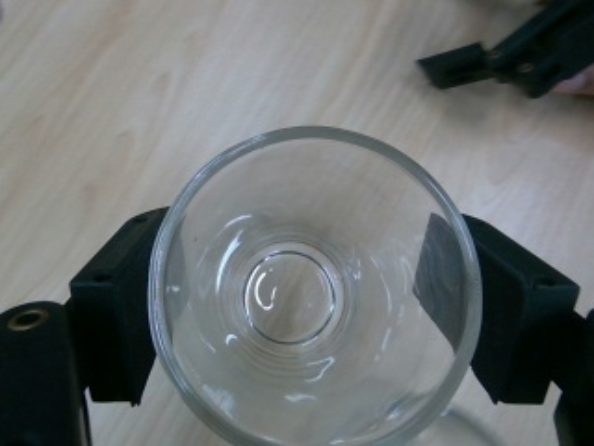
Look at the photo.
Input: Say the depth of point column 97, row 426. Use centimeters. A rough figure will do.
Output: 22
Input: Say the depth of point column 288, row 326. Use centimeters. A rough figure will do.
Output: 17
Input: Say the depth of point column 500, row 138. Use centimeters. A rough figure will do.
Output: 26
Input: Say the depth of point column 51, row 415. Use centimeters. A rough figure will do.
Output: 5
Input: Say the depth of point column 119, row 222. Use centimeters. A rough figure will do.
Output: 25
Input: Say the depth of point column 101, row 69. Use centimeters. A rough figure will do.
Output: 28
